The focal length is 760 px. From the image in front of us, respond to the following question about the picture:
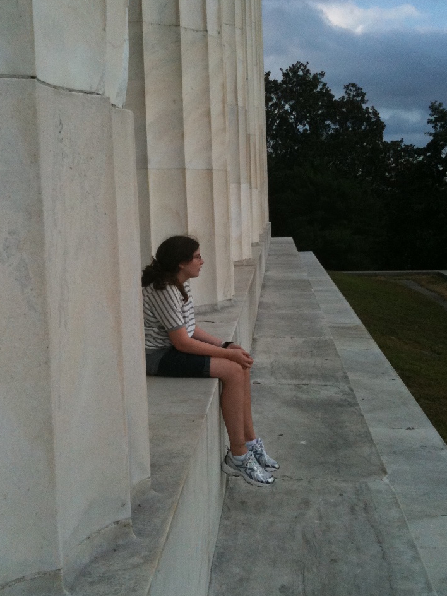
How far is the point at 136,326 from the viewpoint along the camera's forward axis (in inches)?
149

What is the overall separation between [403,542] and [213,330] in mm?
3038

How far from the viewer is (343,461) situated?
22.2 feet

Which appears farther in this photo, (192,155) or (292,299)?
(292,299)

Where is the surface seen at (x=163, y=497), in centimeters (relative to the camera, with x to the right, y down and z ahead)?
(-29, 96, 372)

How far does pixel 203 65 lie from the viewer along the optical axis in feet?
27.7

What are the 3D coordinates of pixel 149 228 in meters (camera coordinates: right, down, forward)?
(-0.80, -0.75, 8.23)

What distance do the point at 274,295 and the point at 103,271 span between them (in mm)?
13377

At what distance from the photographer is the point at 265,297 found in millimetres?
16101

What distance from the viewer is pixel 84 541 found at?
306 cm

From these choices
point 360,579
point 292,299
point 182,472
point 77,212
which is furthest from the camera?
point 292,299

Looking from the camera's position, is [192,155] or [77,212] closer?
[77,212]

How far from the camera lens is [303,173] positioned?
203 feet

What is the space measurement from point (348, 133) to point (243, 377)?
6877 centimetres

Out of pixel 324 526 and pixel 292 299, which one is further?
pixel 292 299

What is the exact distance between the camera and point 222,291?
9327 mm

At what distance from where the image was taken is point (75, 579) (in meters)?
2.96

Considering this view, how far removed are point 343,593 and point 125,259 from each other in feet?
8.73

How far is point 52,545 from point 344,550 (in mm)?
3031

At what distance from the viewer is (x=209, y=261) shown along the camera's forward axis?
914 centimetres

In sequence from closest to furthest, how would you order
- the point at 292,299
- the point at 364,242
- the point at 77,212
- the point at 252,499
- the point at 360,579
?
the point at 77,212
the point at 360,579
the point at 252,499
the point at 292,299
the point at 364,242

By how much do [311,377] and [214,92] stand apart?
3628 millimetres

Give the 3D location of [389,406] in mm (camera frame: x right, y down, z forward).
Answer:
(2012, 1321, 9386)
